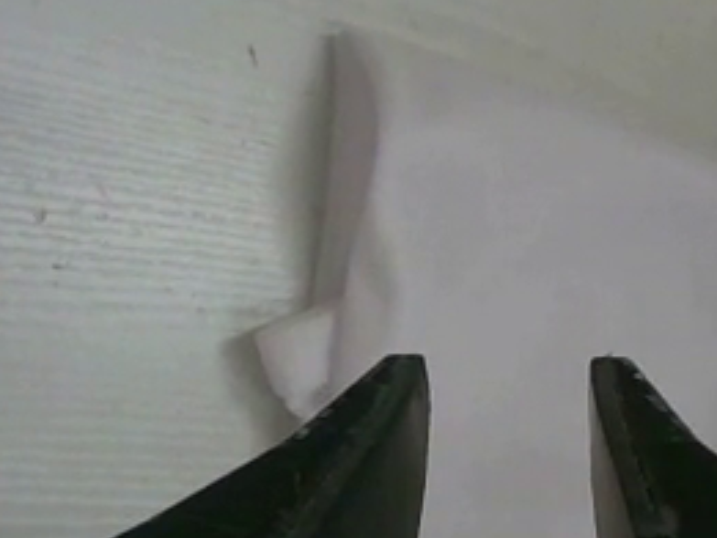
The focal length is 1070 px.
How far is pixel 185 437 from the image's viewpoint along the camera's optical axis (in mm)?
240

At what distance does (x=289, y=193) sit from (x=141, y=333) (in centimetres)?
4.9

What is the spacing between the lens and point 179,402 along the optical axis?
240 mm

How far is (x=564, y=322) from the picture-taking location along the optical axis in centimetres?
30.6

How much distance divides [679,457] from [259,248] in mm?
167

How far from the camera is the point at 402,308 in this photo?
0.273 meters

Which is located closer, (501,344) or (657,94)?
(501,344)

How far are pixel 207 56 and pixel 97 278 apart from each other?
0.058m

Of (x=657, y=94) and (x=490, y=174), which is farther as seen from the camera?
(x=657, y=94)

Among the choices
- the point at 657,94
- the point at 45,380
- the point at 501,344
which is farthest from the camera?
the point at 657,94

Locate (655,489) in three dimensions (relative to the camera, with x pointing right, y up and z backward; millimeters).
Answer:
(26, -19, -91)

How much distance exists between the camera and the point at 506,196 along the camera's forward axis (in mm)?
298

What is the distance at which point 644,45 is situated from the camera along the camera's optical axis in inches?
13.51

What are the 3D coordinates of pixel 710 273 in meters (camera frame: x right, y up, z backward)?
(0.115, -0.001, -0.338)

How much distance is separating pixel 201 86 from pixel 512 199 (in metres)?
0.094

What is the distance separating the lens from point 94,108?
0.779 ft

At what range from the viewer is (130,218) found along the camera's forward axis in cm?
23.9

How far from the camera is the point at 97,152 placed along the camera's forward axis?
0.777 feet

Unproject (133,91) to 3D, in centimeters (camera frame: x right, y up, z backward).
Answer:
(-4.8, 3.8, -24.3)

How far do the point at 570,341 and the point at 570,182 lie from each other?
0.047m

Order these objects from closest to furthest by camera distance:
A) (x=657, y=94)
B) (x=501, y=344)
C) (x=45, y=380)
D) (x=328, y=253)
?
(x=45, y=380) → (x=328, y=253) → (x=501, y=344) → (x=657, y=94)

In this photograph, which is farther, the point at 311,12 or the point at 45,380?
the point at 311,12

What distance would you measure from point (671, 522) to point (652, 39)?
289mm
